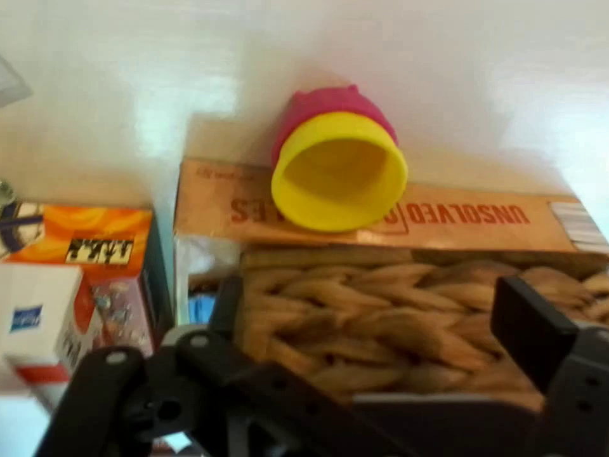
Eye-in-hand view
The camera is separated from the flat UNSOLVED box at (465, 213) by 0.27m.
Seen from the camera, the yellow bowl at (337, 181) lies at a depth of 0.24m.
Between the spot at pixel (432, 316) and the spot at pixel (160, 433), the nearer to the camera turns out to be the spot at pixel (160, 433).
The pink bowl at (299, 115) sits 0.21m from the camera.
Compared with the spot at pixel (432, 322), the spot at pixel (162, 207) is farther from the lens by 0.08m.
As far as I can tell, the spot at pixel (301, 188) is 0.23m from the camera.
